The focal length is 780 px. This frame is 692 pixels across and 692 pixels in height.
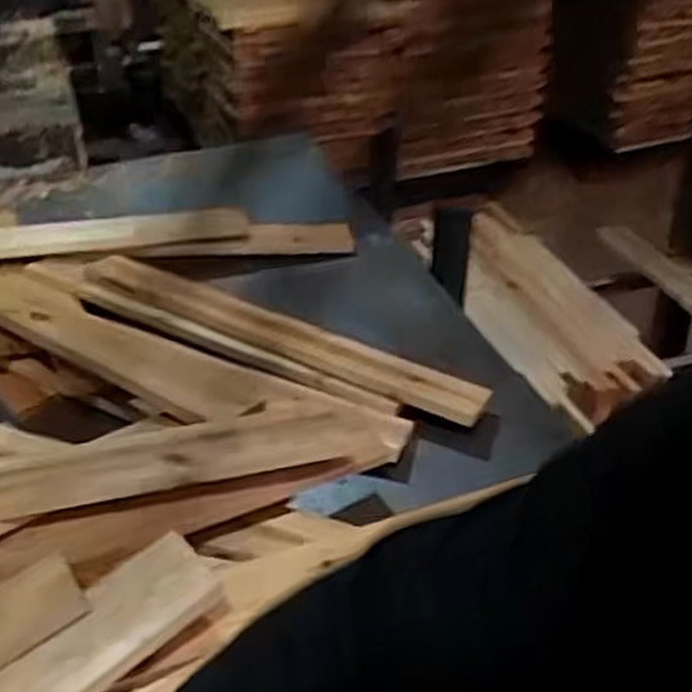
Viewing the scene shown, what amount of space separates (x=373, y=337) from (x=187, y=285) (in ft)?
0.801

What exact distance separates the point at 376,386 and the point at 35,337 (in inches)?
13.78

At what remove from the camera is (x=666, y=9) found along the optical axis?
2.483 m

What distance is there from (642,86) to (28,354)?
2.317m

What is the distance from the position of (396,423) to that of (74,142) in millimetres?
869

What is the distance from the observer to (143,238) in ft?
3.346

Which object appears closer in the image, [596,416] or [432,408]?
[432,408]

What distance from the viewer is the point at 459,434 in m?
0.760

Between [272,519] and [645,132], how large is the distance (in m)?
2.394

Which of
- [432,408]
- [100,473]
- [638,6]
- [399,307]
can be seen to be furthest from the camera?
[638,6]

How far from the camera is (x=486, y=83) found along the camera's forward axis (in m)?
2.381

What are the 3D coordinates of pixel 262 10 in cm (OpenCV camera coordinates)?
(-22.5, -89.7, 208.1)

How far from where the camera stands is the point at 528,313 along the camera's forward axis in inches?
51.99

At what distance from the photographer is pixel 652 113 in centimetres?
261.4

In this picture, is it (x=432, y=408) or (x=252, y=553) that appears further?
(x=432, y=408)

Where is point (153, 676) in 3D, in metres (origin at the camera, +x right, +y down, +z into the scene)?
(-0.122, 0.209, 0.493)

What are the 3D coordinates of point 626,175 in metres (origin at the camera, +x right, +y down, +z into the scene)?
(0.914, -0.557, 2.618)

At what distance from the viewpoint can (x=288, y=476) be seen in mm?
611

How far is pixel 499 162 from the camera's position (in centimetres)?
255.6

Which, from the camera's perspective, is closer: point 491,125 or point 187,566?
point 187,566

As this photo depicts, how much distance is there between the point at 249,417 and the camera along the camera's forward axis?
0.641 metres

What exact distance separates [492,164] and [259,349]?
1.882 meters

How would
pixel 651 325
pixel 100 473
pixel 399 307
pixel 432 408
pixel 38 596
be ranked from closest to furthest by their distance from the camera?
pixel 38 596 < pixel 100 473 < pixel 432 408 < pixel 399 307 < pixel 651 325
